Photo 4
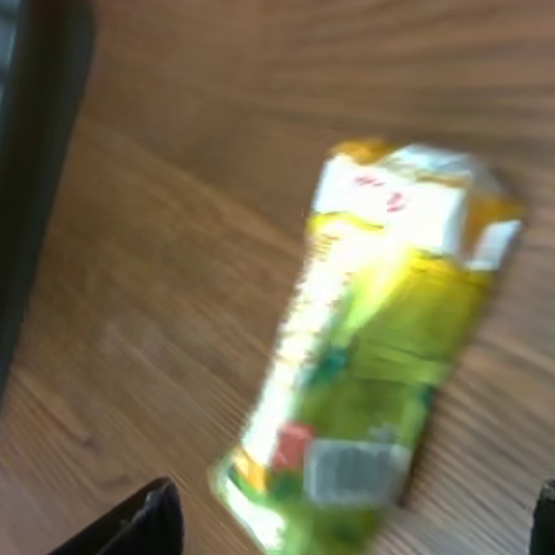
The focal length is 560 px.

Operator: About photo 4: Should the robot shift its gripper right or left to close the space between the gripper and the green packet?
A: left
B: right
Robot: B
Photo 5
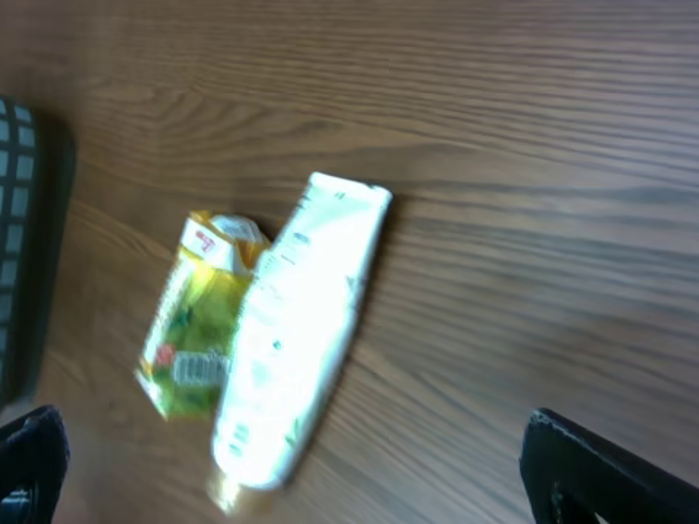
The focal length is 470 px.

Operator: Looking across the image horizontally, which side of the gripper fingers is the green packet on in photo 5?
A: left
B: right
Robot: A
